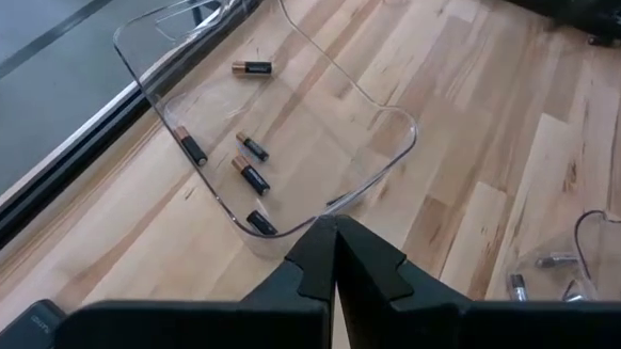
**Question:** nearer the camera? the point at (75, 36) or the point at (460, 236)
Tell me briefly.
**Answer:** Going with the point at (460, 236).

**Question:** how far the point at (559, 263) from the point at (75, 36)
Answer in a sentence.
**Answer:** It comes to 82 in.

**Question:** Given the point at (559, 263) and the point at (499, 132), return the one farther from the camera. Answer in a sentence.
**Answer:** That's the point at (499, 132).

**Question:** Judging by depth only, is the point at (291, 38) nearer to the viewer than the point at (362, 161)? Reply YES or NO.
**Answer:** NO

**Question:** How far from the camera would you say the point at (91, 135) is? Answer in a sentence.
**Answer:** I'd estimate 14 in.

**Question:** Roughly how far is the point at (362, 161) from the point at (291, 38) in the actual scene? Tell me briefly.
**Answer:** Around 8 in.

